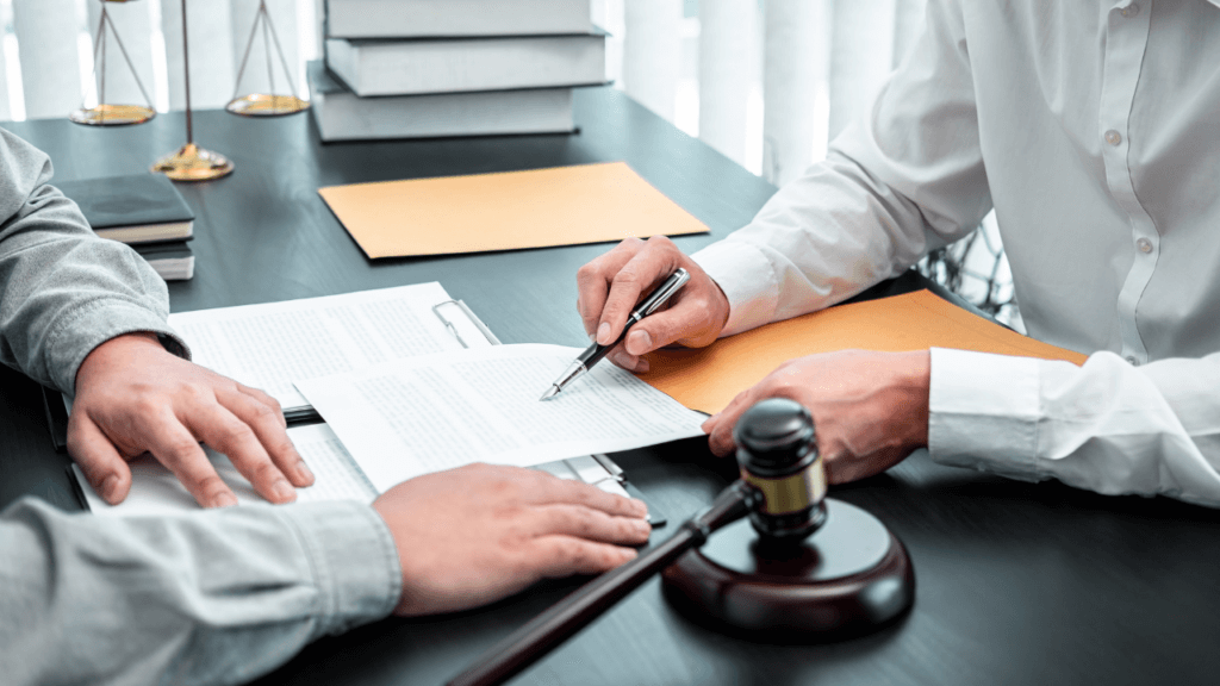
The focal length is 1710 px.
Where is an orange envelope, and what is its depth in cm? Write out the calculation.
Location: (829, 335)
Endpoints: (640, 375), (1085, 356)
Size in pixels = √((1085 - 640)² + (375 - 356)²) = 445 px
Physical size ≈ 29.8 cm
Distance from the camera = focal length × physical size / size in pixels = 1710 × 29.8 / 445 = 114.5 cm
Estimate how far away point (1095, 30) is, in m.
1.174
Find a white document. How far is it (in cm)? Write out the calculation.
Location: (491, 410)
Endpoints: (318, 410), (699, 413)
Size in pixels = √((699 - 318)² + (413 - 410)²) = 381 px
Physical size ≈ 22.5 cm
Distance from the camera = focal length × physical size / size in pixels = 1710 × 22.5 / 381 = 101.0 cm
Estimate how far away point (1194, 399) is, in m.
0.970
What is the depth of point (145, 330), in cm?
102.6
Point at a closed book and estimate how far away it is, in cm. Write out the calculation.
Location: (467, 62)
Endpoints: (328, 64), (604, 60)
Size in pixels = √((604 - 328)² + (64 - 60)²) = 276 px
Physical size ≈ 25.1 cm
Distance from the camera = focal length × physical size / size in pixels = 1710 × 25.1 / 276 = 155.5 cm
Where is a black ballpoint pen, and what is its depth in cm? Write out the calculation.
Location: (630, 320)
Endpoints: (540, 399), (688, 273)
Size in pixels = √((688 - 540)² + (399 - 273)²) = 194 px
Physical size ≈ 12.6 cm
Distance from the camera = focal length × physical size / size in pixels = 1710 × 12.6 / 194 = 111.1 cm
